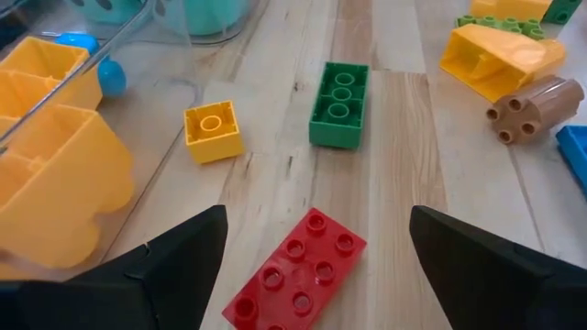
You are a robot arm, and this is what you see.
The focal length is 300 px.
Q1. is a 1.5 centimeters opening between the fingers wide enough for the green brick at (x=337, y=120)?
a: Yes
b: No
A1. b

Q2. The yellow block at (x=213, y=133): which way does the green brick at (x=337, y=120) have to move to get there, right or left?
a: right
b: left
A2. b

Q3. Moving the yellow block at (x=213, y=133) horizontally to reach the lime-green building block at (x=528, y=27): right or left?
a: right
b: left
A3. a

